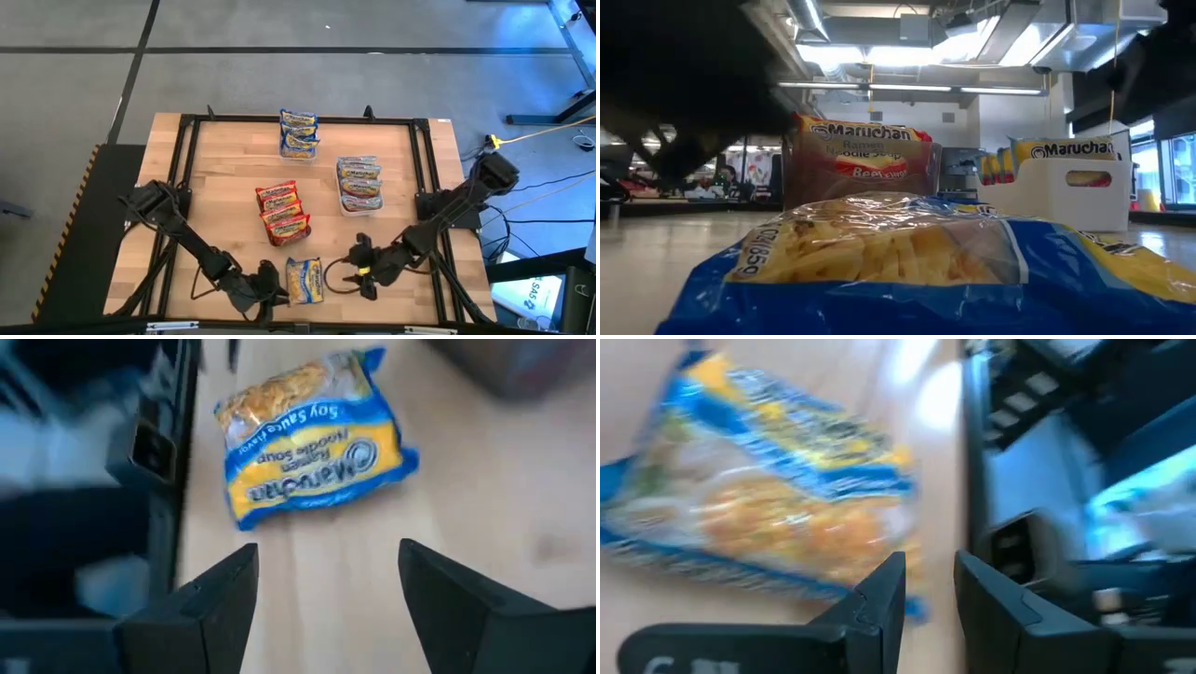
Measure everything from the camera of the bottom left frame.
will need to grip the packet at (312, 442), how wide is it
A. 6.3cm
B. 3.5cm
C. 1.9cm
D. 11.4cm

D

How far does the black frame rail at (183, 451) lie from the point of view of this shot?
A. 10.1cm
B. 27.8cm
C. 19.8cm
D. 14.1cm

B

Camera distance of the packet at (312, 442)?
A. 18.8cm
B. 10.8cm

A

